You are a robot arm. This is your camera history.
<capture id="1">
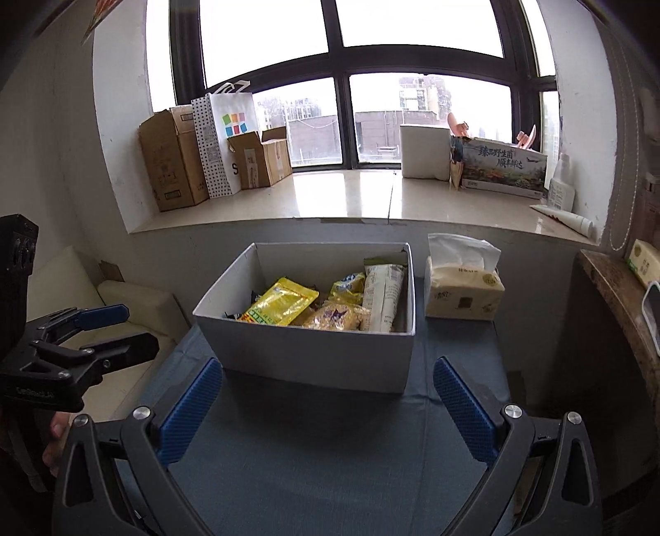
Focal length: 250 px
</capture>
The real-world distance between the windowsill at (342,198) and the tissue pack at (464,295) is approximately 0.381 m.
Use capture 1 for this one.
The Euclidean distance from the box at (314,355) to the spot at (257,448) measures 0.147 m.
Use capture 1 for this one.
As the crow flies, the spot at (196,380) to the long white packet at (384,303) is 0.293 m.
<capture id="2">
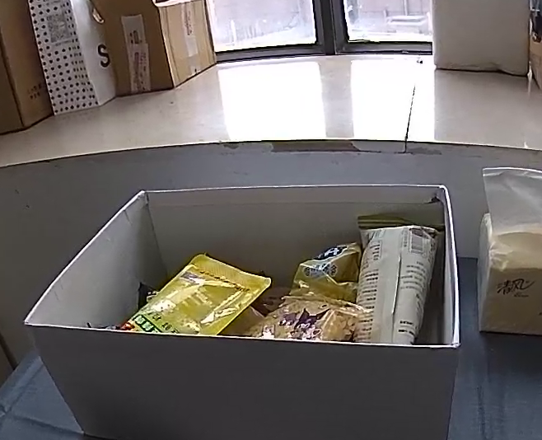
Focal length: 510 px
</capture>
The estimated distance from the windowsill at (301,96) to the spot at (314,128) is 0.151 m.
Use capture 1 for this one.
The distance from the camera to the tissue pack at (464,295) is 0.370 m.
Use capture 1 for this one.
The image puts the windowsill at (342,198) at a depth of 0.608 m.
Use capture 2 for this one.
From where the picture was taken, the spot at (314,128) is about 0.566 m away.
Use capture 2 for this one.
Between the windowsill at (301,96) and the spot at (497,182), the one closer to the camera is the spot at (497,182).
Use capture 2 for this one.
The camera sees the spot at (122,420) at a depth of 0.346 m.
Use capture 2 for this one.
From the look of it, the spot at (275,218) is 0.466 m from the camera.
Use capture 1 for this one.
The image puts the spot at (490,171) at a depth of 0.580 m.
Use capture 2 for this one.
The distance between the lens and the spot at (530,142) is 0.475 m.
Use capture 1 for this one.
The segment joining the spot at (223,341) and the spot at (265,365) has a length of 0.068 m.
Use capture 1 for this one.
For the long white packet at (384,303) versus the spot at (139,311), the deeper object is the spot at (139,311).
